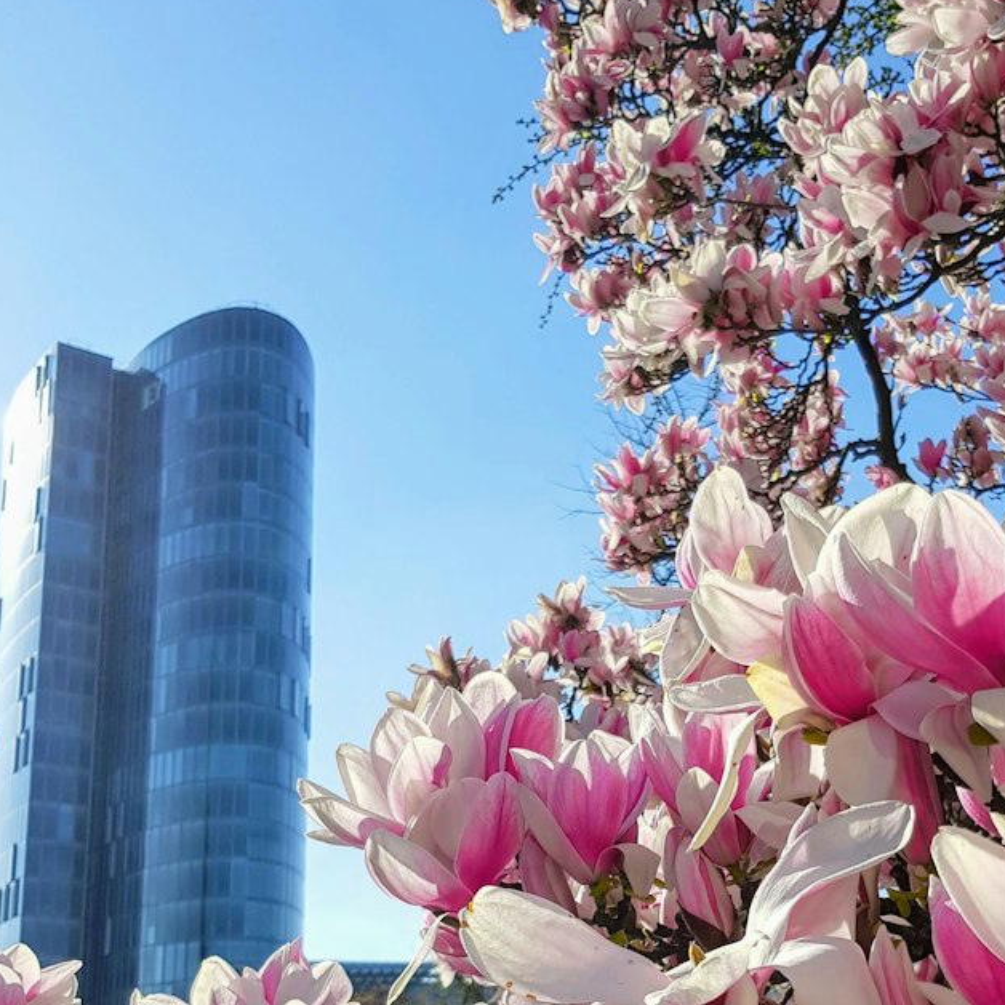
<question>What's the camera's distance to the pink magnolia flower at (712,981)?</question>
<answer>0.592 metres.</answer>
